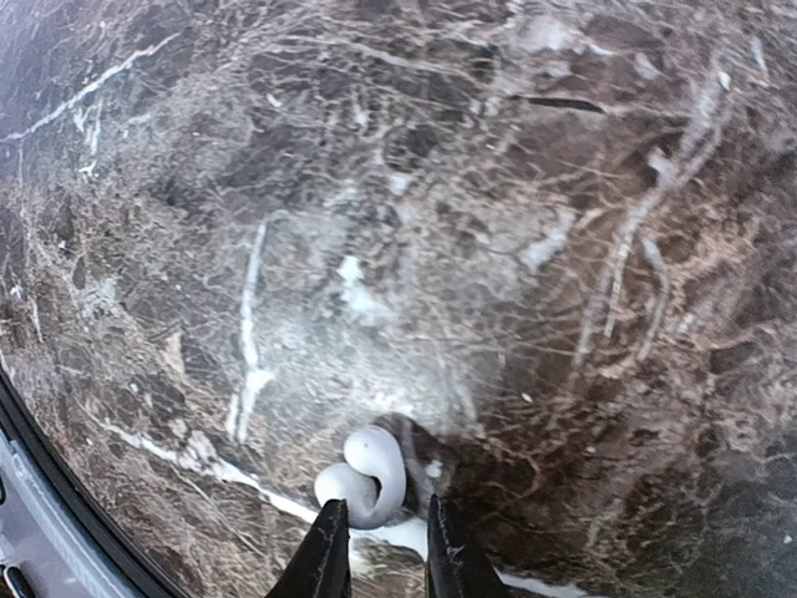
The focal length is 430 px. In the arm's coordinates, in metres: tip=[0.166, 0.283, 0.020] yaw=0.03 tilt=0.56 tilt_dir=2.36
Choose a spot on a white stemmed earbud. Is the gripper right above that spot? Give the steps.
White stemmed earbud: at (371, 454)
Going straight down, the gripper lands at: (394, 509)
Offset right in the image ≈ -0.007 m
Offset up in the image ≈ 0.014 m
Image right, in the arm's axes = (cos(yaw), sin(yaw)) = (cos(0.03), sin(0.03)) = (1.000, 0.030)
Image up, in the arm's axes = (-sin(yaw), cos(yaw)) = (-0.030, 1.000)
Move = offset right × image right + offset up × image up = -0.007 × (1.000, 0.030) + 0.014 × (-0.030, 1.000) = (-0.007, 0.014) m
Target = tip + move = (0.166, 0.283) + (-0.007, 0.014) = (0.159, 0.297) m
Length of the move = √((-0.007)² + 0.014²) = 0.016 m
Lined up (within 0.02 m)? 0.016 < 0.02, so yes
